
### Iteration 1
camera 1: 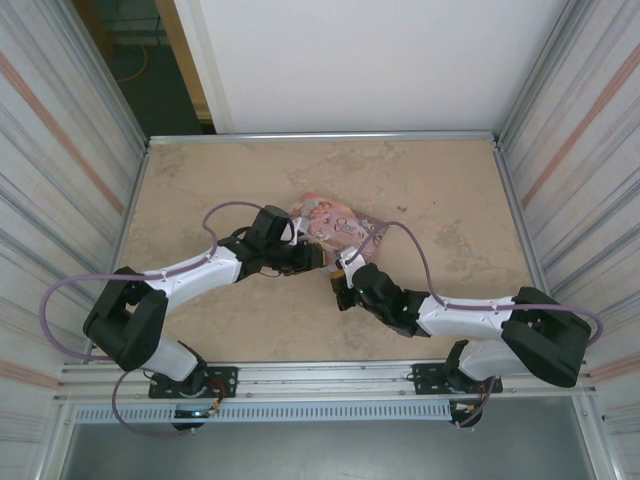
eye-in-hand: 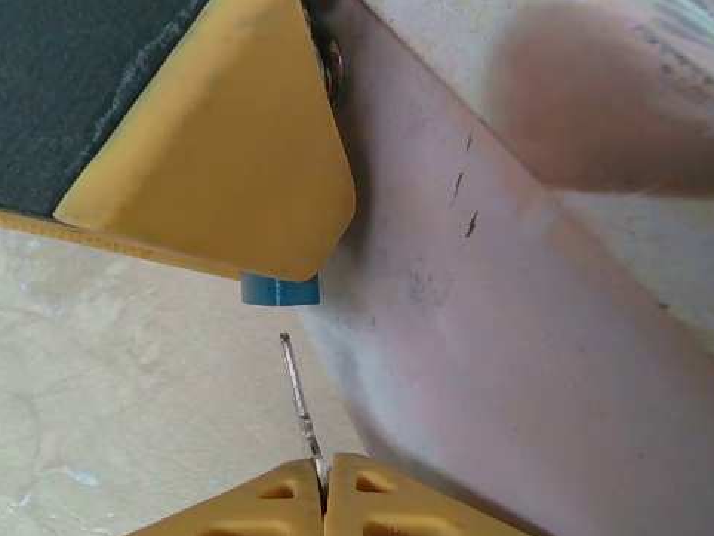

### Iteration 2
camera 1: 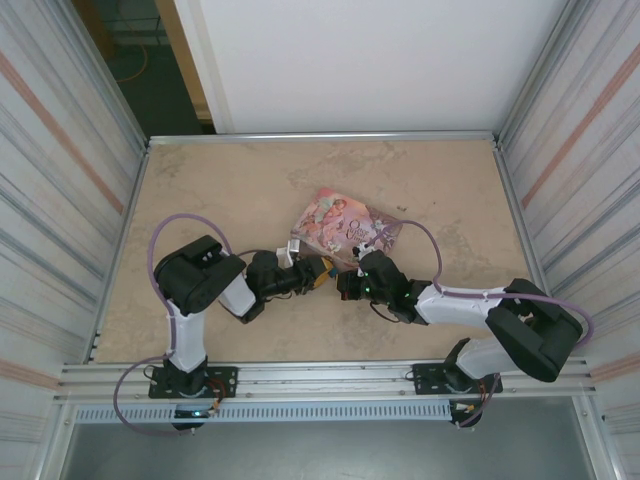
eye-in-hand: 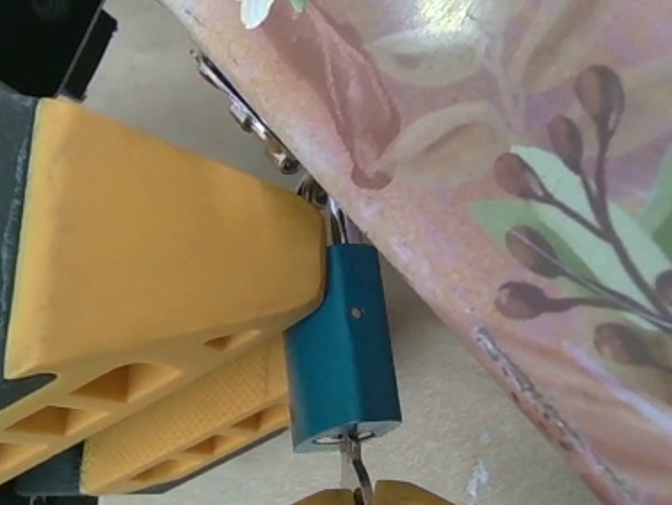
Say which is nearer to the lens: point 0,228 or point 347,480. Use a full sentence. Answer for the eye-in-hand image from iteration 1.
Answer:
When point 0,228 and point 347,480 are compared by distance to the camera, the closer is point 347,480.
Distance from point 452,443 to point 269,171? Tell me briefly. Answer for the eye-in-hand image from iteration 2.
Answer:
Between point 269,171 and point 452,443, the distance is 92 millimeters.
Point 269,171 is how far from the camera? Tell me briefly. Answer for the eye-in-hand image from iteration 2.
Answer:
Looking through the camera, point 269,171 is about 196 millimeters away.
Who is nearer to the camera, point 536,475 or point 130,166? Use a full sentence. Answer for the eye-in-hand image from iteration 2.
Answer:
Out of point 536,475 and point 130,166, closest to the camera is point 130,166.
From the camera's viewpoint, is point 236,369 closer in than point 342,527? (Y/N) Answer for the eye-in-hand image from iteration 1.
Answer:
N
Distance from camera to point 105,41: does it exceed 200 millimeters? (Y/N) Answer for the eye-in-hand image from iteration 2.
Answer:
N
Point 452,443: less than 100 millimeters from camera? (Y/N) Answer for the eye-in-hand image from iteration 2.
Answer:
N
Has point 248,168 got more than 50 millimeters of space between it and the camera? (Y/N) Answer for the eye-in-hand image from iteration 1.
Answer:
Y
